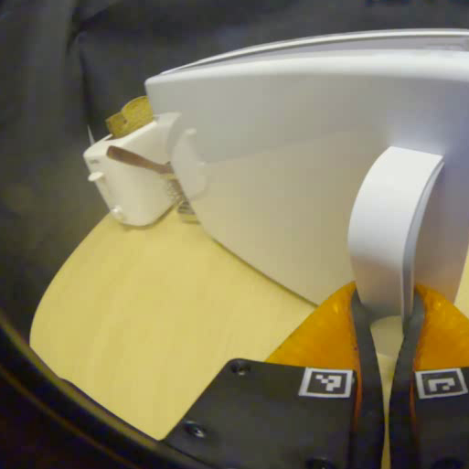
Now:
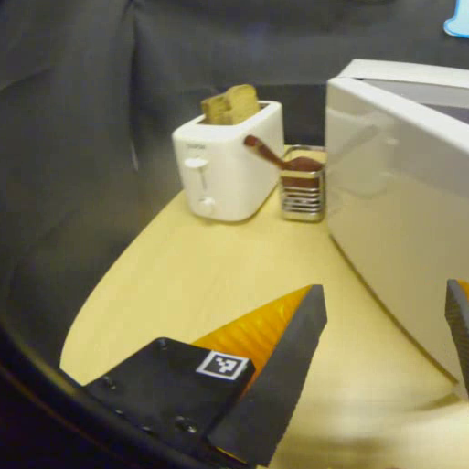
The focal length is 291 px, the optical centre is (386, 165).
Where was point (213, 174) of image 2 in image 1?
[112, 184]
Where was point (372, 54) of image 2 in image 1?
[291, 37]
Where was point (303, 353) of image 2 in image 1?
on the gripper
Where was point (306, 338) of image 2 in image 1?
on the gripper
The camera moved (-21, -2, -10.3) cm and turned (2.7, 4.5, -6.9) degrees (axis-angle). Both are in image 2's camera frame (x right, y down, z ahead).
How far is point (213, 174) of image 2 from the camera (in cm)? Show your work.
In image 1: (112, 184)
Lens distortion: too large to triangulate
Estimated depth ≈ 38.2 cm
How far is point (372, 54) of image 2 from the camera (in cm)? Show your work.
In image 1: (291, 37)
Lens distortion: too large to triangulate
Estimated depth ≈ 75.2 cm
